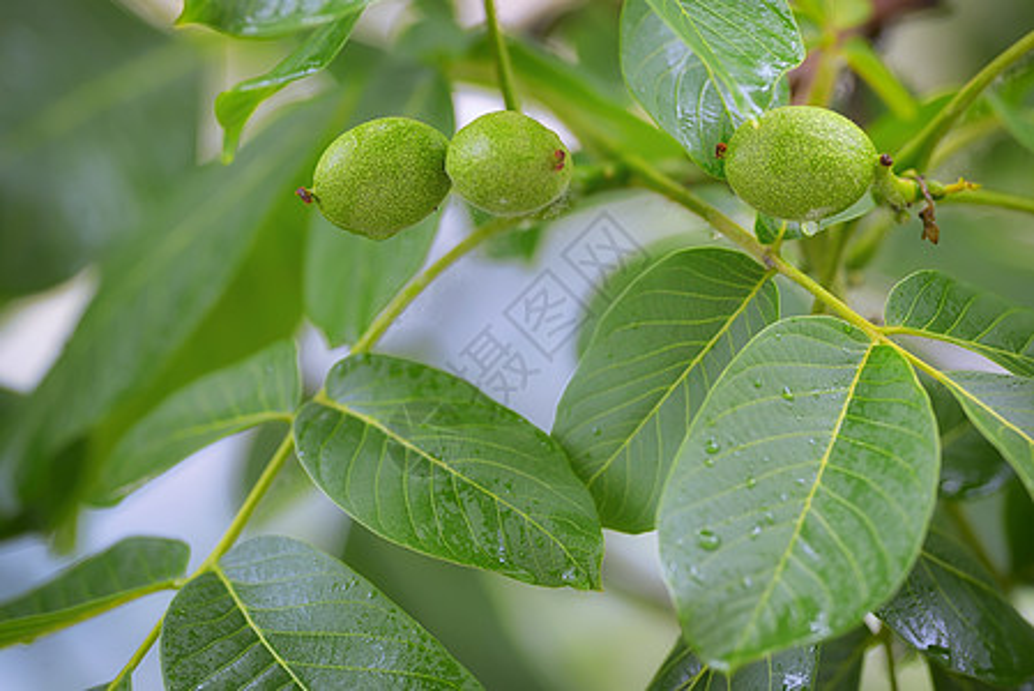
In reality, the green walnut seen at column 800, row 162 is 0.030 m wide.
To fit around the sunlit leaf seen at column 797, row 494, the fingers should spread 0.062 m.
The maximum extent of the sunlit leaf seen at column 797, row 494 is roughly 0.088 m.
